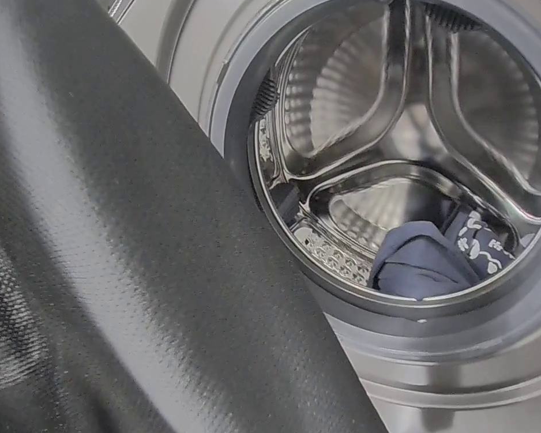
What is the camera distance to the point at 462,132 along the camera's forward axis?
417 mm

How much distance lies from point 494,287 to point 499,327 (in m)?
0.062

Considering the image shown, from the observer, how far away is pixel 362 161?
0.526 meters

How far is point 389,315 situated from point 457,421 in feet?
0.469

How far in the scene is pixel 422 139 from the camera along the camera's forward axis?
1.485 feet

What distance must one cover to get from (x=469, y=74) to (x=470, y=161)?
4.90 inches

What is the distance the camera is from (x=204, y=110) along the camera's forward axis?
0.286 metres

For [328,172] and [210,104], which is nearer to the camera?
[210,104]

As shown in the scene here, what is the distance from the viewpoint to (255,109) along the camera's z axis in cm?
30.4

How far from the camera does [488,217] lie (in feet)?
1.441

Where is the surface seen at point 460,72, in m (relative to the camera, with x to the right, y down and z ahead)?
(0.265, -0.215, 0.389)

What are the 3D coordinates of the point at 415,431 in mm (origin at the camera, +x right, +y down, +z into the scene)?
(187, 244, 284)

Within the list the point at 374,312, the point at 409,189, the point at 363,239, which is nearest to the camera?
the point at 374,312

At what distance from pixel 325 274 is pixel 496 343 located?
0.679ft

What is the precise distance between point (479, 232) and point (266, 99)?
371 millimetres

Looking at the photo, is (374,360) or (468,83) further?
(468,83)

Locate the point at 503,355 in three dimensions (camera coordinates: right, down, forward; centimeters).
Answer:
(20.7, 10.4, 20.7)

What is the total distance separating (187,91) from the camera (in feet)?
0.943

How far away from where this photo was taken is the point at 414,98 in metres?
0.429

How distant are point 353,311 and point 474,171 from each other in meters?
0.300

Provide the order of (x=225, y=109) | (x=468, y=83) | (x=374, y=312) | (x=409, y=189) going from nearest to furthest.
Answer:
(x=225, y=109) < (x=374, y=312) < (x=468, y=83) < (x=409, y=189)

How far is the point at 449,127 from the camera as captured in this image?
1.387ft
